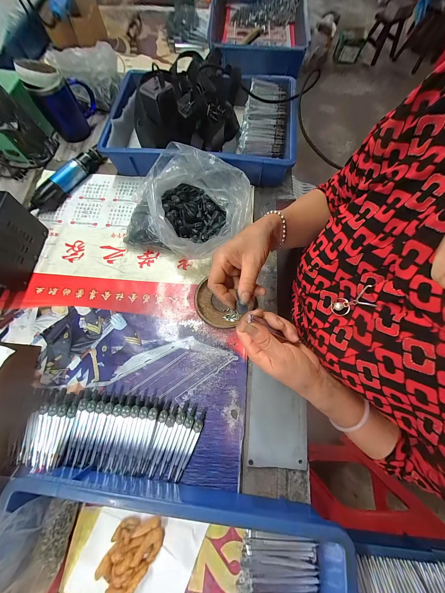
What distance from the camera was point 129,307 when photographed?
0.411m

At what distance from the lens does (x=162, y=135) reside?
1.597ft

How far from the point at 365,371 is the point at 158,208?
387mm

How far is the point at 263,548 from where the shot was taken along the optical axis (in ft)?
0.911

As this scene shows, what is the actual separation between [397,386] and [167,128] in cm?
61.8

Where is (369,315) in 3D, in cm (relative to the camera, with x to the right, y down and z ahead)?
(15.7, 2.0, 21.8)

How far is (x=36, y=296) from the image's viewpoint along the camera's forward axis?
1.351 ft

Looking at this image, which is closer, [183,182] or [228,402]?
[228,402]

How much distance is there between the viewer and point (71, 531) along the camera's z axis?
295mm

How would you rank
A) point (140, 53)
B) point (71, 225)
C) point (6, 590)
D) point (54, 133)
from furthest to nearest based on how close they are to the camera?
point (140, 53) > point (54, 133) > point (71, 225) > point (6, 590)

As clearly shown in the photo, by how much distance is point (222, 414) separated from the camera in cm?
34.9

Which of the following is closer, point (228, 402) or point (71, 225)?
point (228, 402)

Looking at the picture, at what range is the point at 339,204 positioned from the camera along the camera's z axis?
0.321 m

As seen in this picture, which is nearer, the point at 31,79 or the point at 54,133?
the point at 31,79

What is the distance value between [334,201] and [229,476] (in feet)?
1.544

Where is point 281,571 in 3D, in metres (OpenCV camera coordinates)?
(0.076, 0.358, 0.266)

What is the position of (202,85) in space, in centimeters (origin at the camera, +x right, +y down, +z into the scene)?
(-4.4, -47.1, 45.5)

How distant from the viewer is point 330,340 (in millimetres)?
250

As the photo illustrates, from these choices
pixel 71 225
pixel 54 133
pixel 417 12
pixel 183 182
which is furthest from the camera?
pixel 417 12

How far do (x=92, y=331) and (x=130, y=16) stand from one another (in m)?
1.041

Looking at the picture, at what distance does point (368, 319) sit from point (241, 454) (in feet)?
0.922

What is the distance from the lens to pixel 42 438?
330 mm

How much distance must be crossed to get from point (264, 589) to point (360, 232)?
0.444 m
